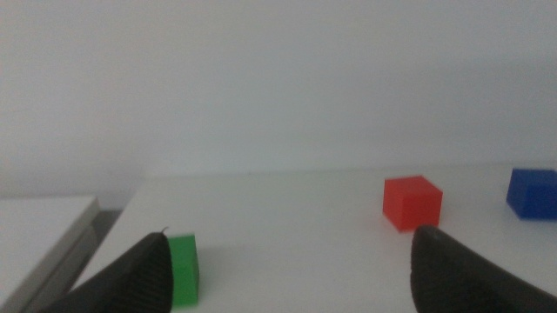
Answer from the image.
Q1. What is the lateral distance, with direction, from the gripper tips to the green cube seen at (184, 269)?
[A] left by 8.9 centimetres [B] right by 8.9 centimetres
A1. A

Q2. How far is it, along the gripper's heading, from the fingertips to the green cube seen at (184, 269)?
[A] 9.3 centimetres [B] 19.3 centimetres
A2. B

